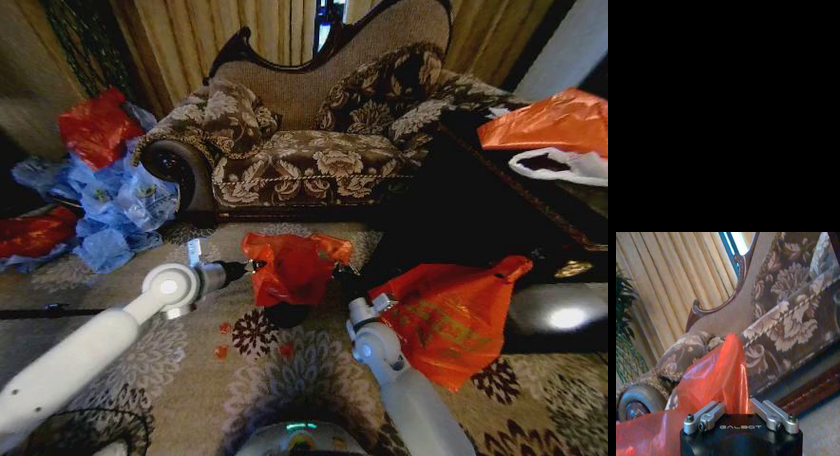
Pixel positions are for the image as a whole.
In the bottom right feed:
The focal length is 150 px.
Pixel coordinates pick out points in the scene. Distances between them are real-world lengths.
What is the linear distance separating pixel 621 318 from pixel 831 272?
84.38 inches

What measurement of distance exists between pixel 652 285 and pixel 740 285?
1549 mm

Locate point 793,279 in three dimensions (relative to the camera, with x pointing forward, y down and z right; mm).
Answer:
(1191, -377, 518)

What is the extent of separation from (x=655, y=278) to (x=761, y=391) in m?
2.321

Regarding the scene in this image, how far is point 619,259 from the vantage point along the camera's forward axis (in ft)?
7.787

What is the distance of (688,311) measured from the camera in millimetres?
2381

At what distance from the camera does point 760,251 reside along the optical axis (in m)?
1.559

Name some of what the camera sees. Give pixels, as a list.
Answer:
- film (711, 382)

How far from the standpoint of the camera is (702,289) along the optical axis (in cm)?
229.7

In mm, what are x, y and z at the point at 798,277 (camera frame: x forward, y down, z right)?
(1184, -389, 548)

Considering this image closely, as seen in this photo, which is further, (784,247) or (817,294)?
(784,247)

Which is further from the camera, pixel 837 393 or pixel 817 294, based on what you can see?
pixel 837 393

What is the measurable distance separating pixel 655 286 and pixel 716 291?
3.272 feet

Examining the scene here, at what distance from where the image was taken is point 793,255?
48.09 inches

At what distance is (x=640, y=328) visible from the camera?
2.505 metres

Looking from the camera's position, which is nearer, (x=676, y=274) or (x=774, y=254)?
(x=774, y=254)

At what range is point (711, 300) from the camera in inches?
91.29

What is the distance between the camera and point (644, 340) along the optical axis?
2541mm
